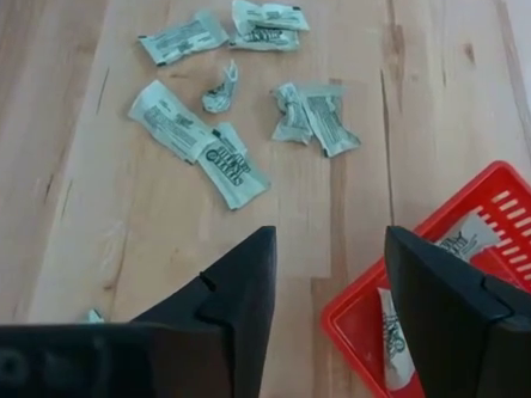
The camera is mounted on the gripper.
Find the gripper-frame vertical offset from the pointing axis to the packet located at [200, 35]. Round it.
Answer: up: 2 inches
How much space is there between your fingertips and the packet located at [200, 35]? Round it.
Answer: ~10 inches
